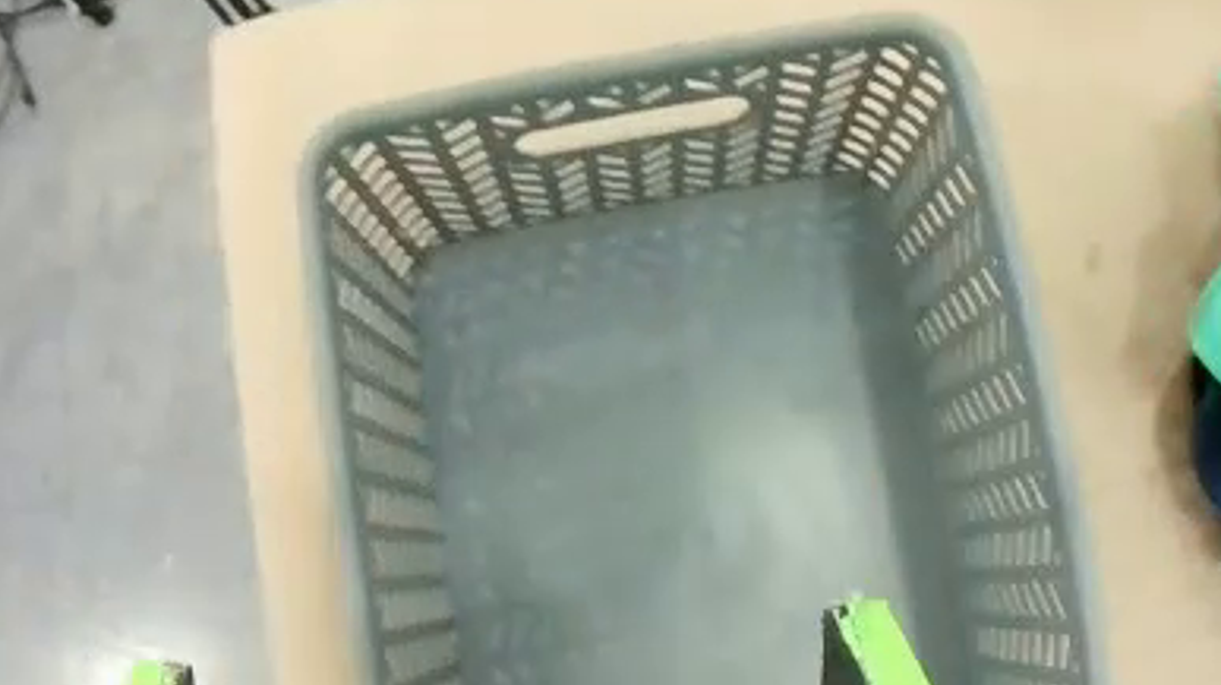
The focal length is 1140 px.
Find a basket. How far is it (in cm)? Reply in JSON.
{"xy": [686, 383], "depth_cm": 45.7}
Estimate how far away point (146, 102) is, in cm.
150.1
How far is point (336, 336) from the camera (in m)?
0.357
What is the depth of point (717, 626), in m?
0.435
